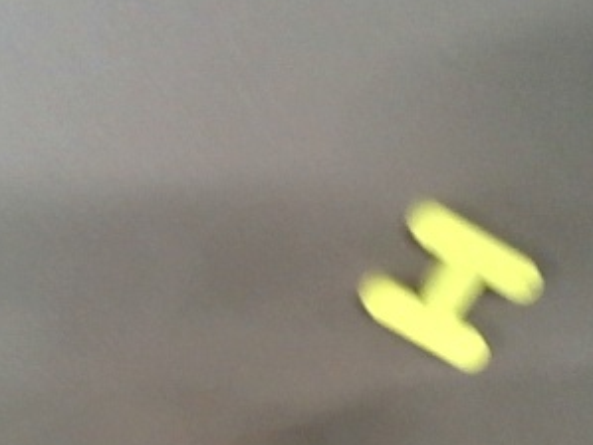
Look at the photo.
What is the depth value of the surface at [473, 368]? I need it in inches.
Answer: approx. 7.5 inches
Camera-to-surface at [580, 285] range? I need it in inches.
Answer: approx. 7.3 inches
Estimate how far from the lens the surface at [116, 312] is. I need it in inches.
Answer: approx. 7.3 inches
